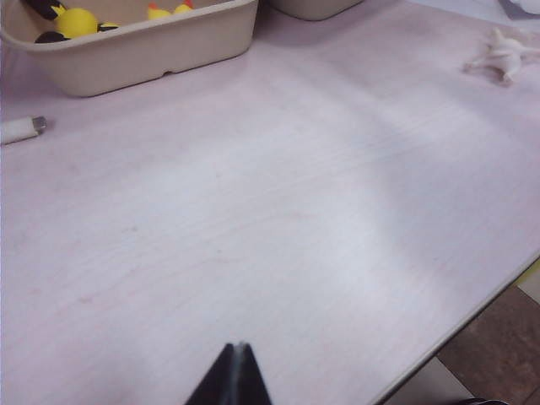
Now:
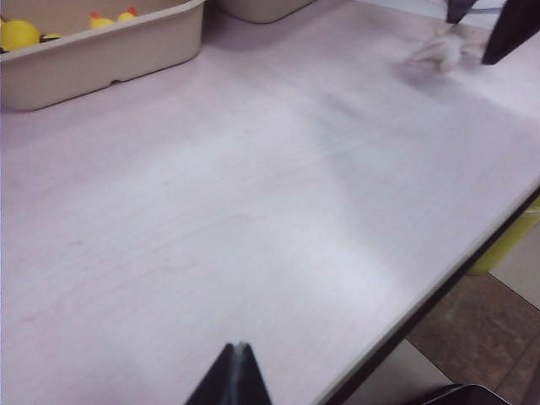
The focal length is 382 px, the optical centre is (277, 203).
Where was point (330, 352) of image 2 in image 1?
[383, 357]
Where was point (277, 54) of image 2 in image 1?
[328, 52]
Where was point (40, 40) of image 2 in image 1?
[98, 28]
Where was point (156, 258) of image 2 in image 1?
[208, 249]
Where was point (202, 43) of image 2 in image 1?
[253, 38]
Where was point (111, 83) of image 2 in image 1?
[164, 74]
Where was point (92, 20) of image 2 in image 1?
[150, 11]
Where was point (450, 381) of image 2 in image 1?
[472, 395]
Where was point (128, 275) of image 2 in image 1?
[181, 264]
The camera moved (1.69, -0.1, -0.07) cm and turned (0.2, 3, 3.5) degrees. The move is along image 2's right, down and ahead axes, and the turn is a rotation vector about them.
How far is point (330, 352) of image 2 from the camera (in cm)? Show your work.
Same point in image 1: (383, 357)
Lens distortion: small
Without the rotation = (383, 357) rotated by (-0.2, -3, -3.5) degrees = (371, 350)
Parallax in x = 371 − 330 = 41 px
Pixels from centre = 371 − 277 = 94 px
Depth = (focal length × move right − pixels from centre × move ahead) ÷ parallax = (382 × 1.69 − 94 × (-0.07)) ÷ 41 = (645.58 − (-6.58)) ÷ 41 = 652.16 ÷ 41 = 15.9 cm
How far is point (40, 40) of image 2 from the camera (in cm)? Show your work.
Same point in image 1: (98, 28)
Lens distortion: small
Without the rotation = (98, 28) rotated by (-0.2, -3, -3.5) degrees = (63, 37)
Parallax in x = 63 − 40 = 23 px
Pixels from centre = 63 − 277 = -214 px
Depth = (focal length × move right − pixels from centre × move ahead) ÷ parallax = (382 × 1.69 − (-214) × (-0.07)) ÷ 23 = (645.58 − 14.98) ÷ 23 = 630.6 ÷ 23 = 27.4 cm
